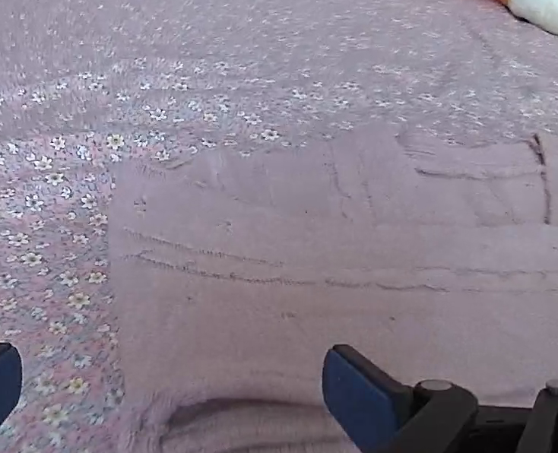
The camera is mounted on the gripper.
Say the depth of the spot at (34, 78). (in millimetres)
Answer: 436
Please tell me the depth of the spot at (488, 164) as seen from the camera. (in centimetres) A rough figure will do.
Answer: 39
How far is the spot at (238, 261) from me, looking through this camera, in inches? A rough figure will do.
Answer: 11
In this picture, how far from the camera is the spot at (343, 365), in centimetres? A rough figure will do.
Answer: 13
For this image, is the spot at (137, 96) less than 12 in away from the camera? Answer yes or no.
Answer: no
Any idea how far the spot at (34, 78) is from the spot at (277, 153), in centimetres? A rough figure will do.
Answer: 23
